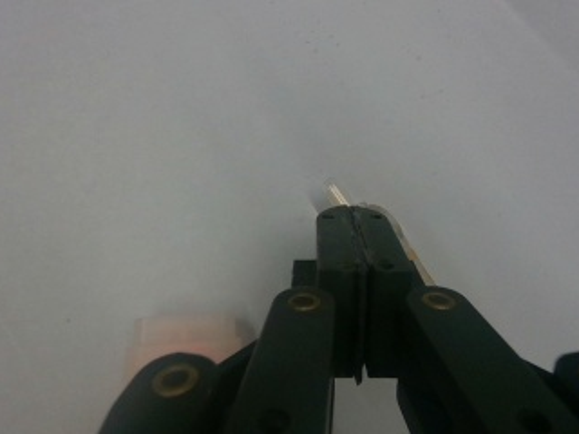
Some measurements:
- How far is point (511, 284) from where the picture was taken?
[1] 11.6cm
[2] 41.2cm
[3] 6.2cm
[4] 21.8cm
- 1
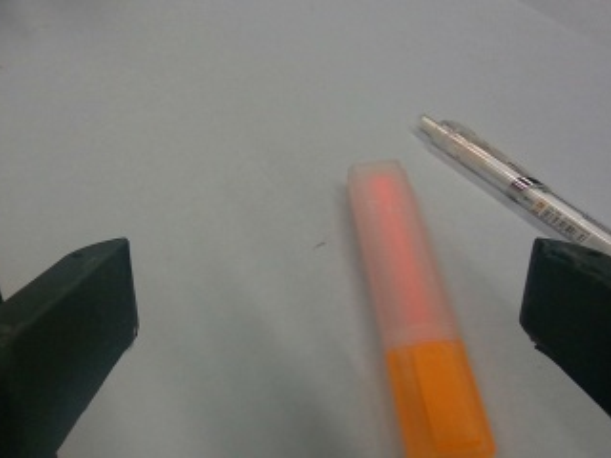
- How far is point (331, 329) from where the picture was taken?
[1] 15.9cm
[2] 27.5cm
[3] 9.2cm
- 1
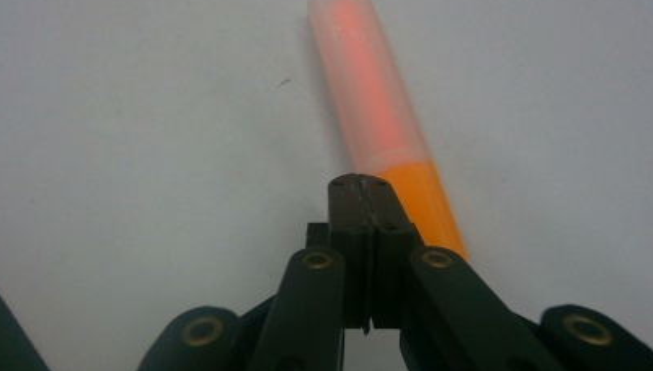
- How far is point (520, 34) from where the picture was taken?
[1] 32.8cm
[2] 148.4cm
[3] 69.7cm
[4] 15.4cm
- 4
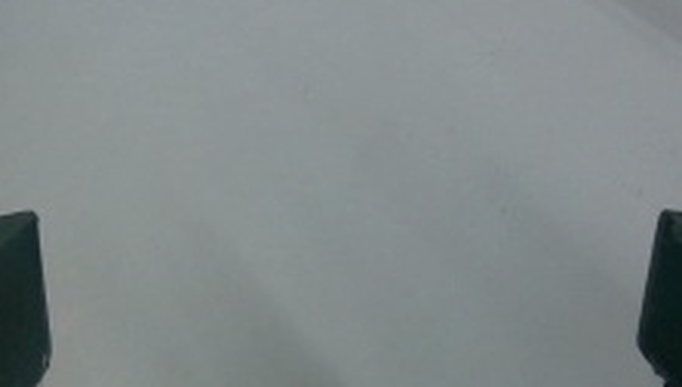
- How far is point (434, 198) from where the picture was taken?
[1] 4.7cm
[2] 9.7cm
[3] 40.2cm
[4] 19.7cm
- 4
